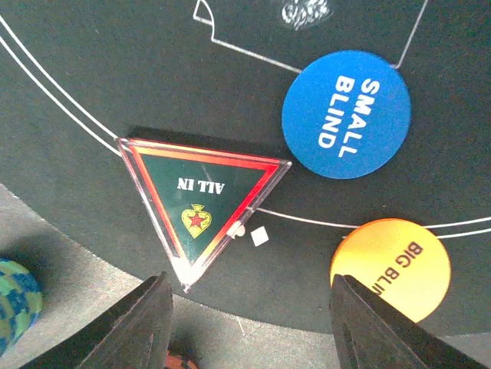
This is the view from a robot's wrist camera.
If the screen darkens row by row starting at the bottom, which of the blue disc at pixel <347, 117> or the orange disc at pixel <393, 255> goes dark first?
the orange disc

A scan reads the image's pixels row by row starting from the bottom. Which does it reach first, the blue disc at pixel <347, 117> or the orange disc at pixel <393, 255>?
the orange disc

